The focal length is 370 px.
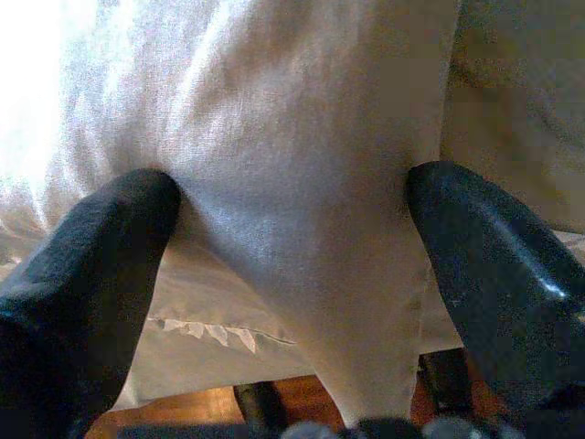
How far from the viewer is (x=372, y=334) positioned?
0.112 meters

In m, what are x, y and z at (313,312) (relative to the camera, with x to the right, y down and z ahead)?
(0.007, 0.026, 0.097)

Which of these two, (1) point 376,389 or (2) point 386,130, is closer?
(2) point 386,130

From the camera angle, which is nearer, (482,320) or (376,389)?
(482,320)

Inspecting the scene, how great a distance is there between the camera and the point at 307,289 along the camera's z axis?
93mm

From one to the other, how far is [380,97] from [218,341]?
0.624 feet

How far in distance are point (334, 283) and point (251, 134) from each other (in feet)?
0.140

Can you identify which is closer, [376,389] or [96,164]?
[96,164]

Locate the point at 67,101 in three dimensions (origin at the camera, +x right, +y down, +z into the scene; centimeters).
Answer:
(-5.7, -2.9, 9.3)

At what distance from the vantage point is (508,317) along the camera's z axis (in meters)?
0.063

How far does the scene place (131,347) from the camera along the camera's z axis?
0.075 metres

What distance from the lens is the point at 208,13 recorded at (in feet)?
0.262

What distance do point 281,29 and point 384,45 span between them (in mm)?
24

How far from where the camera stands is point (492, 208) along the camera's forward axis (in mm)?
68

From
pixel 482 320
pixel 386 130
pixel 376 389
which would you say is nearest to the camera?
pixel 482 320

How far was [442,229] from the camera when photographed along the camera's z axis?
82 millimetres

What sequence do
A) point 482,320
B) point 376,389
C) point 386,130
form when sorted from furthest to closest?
point 376,389, point 386,130, point 482,320

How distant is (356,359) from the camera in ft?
0.376

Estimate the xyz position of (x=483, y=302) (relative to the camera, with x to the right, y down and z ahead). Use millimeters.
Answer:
(37, 17, 69)

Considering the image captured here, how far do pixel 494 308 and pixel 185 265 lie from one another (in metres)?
0.078

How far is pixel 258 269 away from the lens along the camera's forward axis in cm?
9.3

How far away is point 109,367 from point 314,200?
2.08 inches

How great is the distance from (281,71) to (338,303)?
0.060m
